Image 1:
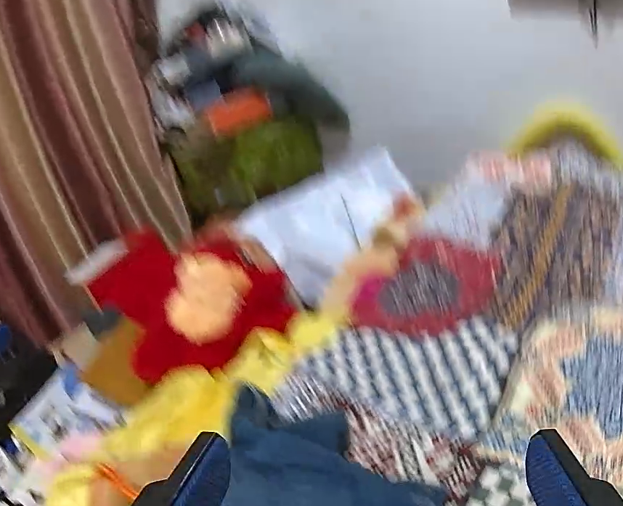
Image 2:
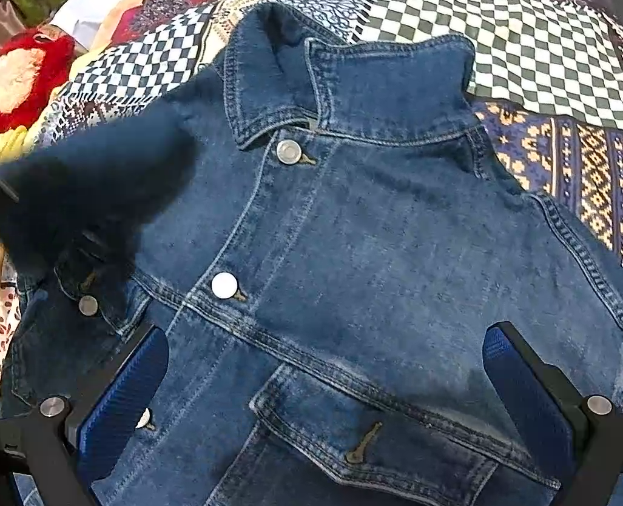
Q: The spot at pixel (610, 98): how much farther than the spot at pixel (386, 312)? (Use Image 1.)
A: around 0.512 meters
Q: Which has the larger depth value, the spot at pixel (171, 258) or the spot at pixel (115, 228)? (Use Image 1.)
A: the spot at pixel (115, 228)
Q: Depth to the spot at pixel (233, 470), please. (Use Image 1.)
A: around 0.363 meters
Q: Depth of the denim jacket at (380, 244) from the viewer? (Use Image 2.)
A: around 0.224 meters
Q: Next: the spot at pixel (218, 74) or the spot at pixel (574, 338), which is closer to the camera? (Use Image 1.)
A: the spot at pixel (574, 338)
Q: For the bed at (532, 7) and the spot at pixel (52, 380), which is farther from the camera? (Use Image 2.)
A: the bed at (532, 7)
